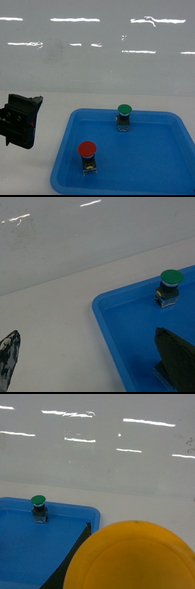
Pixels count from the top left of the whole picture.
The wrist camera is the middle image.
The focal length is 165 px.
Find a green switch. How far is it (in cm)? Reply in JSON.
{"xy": [171, 277], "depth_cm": 30.5}
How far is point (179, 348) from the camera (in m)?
0.08
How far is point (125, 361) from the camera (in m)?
0.29
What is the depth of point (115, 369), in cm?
28.7
